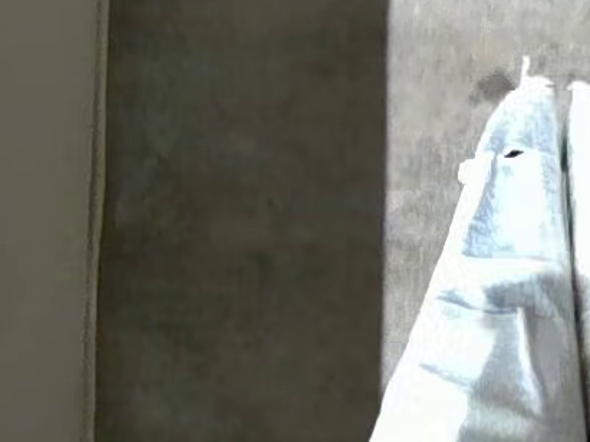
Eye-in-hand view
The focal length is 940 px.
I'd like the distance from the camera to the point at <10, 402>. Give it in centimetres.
Relative to the camera, the point at <10, 402> sits at a depth of 37.4 centimetres.
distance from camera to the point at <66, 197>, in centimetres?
Measured from the camera, the point at <66, 197> is 41.9 centimetres away.
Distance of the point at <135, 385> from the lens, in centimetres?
Seen from the camera, the point at <135, 385> lies at a depth of 63.0 centimetres.
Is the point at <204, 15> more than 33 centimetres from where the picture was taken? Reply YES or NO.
YES.
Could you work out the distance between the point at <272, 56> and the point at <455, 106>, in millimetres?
The vector from the point at <272, 56> to the point at <455, 106> has a length of 123 millimetres.
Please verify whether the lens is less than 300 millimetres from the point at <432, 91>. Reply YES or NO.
NO.
